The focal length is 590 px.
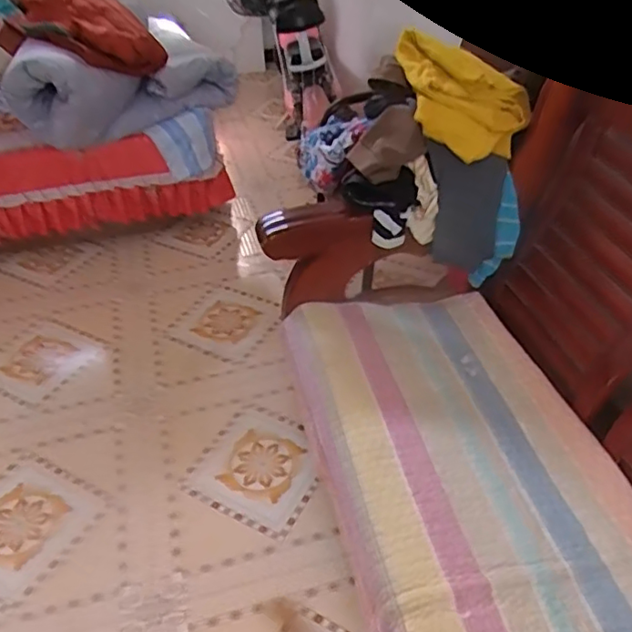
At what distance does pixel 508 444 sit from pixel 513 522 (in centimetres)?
18.2

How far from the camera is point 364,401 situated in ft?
3.99

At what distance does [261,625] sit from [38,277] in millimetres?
1484

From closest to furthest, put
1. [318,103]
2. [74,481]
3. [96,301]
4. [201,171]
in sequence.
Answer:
[74,481] → [96,301] → [201,171] → [318,103]

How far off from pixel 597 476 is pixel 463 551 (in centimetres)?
33.1

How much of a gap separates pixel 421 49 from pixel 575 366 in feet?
2.68

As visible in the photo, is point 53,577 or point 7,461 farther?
point 7,461

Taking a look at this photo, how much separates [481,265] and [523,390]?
31.5 centimetres

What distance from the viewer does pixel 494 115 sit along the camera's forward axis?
133.7 centimetres

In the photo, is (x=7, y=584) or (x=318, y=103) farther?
(x=318, y=103)

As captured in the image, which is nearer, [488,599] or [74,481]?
[488,599]

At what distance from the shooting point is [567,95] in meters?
1.30

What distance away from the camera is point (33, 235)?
2.21 m

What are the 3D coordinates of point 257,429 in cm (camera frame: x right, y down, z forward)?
(-15.7, 30.3, 158.6)

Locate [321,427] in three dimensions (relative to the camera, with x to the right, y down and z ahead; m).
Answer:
(0.012, 0.229, 1.222)

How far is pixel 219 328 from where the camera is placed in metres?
1.93

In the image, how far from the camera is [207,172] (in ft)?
7.42

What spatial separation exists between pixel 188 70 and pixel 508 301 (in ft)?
4.44

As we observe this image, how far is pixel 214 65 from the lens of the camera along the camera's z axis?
2070mm

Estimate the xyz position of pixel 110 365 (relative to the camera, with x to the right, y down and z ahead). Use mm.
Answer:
(-619, 150, 1790)

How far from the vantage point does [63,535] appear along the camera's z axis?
1.33 metres

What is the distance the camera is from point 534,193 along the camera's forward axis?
4.615ft

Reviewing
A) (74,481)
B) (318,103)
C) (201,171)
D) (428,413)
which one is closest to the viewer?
(428,413)
